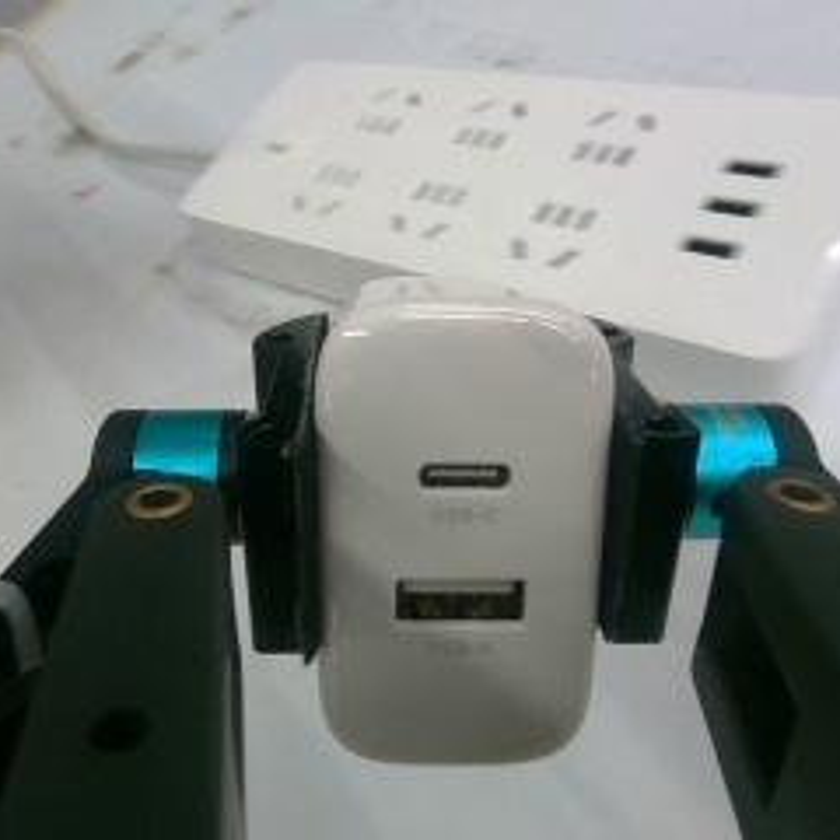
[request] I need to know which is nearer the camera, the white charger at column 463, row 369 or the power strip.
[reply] the white charger
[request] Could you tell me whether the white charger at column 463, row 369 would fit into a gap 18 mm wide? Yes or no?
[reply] no
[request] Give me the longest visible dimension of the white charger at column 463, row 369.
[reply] 63 mm
